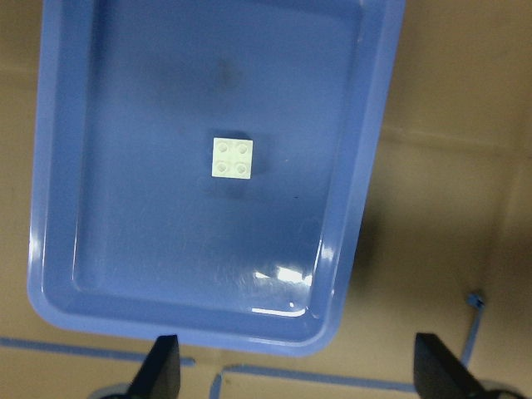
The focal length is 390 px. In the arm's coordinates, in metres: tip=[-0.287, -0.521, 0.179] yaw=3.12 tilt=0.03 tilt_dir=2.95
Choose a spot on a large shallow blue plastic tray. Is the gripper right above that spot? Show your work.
Large shallow blue plastic tray: pixel (150, 247)
Where the gripper would land: (276, 238)
Gap right in the picture ≈ -0.115 m
Gap up in the picture ≈ -0.003 m
Picture right, in the arm's axes = (cos(yaw), sin(yaw)) = (cos(3.12), sin(3.12)) = (-1.000, 0.022)
Picture up, in the arm's axes = (-sin(yaw), cos(yaw)) = (-0.022, -1.000)
Move = gap right * picture right + gap up * picture up = -0.115 * (-1.000, 0.022) + (-0.003) * (-0.022, -1.000) = (0.115, 0.000) m
Target = tip + move = (-0.287, -0.521) + (0.115, 0.000) = (-0.172, -0.521) m
Length of the move = sqrt(0.115^2 + 0.000^2) = 0.115 m
Lined up (within 0.02 m)? 0.115 >= 0.02, so no
